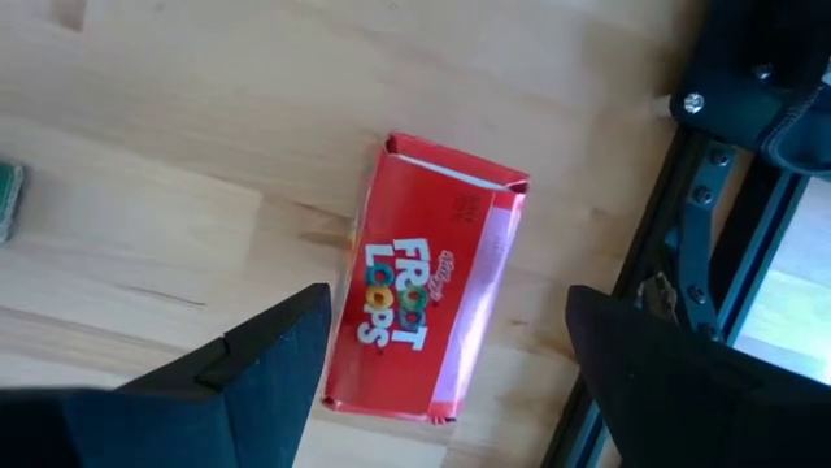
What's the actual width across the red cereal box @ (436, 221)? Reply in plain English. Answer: The real width of the red cereal box @ (436, 221) is roughly 3.8 centimeters.
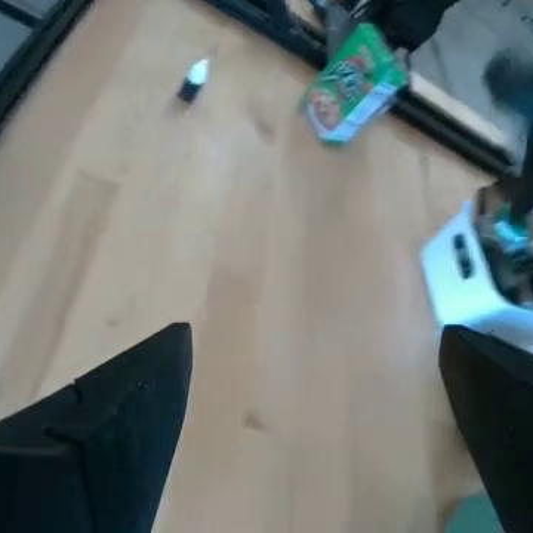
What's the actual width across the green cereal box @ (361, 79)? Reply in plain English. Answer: The real width of the green cereal box @ (361, 79) is roughly 8.6 centimeters.
